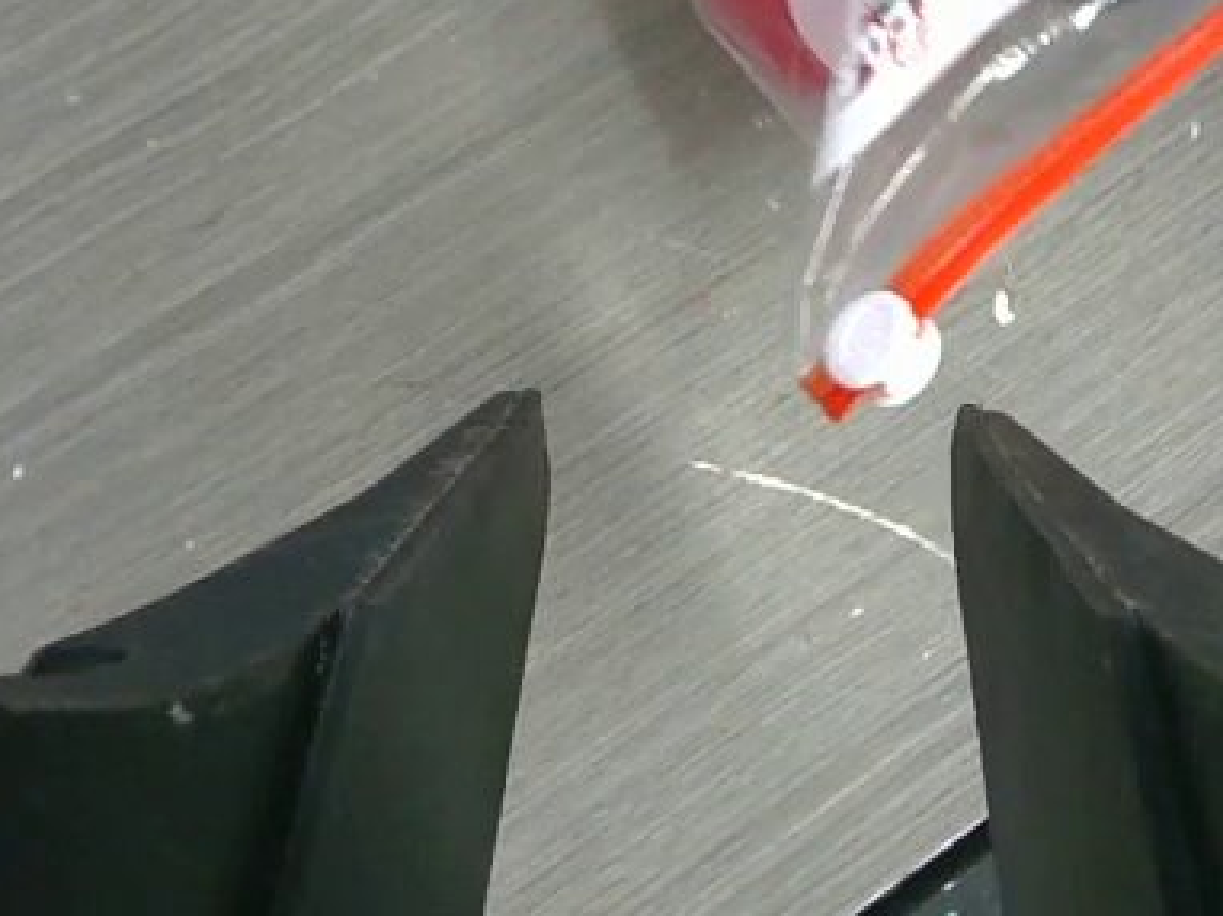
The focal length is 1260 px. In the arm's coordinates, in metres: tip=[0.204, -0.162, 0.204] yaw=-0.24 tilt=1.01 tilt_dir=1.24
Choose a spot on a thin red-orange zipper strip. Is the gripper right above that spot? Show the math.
Thin red-orange zipper strip: pixel (987, 225)
Where the gripper would land: (642, 428)
Offset right in the picture ≈ 0.042 m
Offset up in the picture ≈ 0.030 m
Picture right, in the arm's axes = (cos(yaw), sin(yaw)) = (cos(-0.24), sin(-0.24)) = (0.971, -0.238)
Picture up, in the arm's axes = (-sin(yaw), cos(yaw)) = (0.238, 0.971)
Move = offset right · picture right + offset up · picture up = 0.042 · (0.971, -0.238) + 0.030 · (0.238, 0.971) = (0.048, 0.019) m
Goal = tip + move = (0.204, -0.162) + (0.048, 0.019) = (0.252, -0.143) m
Length of the move = √(0.048² + 0.019²) = 0.052 m
Lined up (within 0.02 m)? 0.052 ≥ 0.02, so no
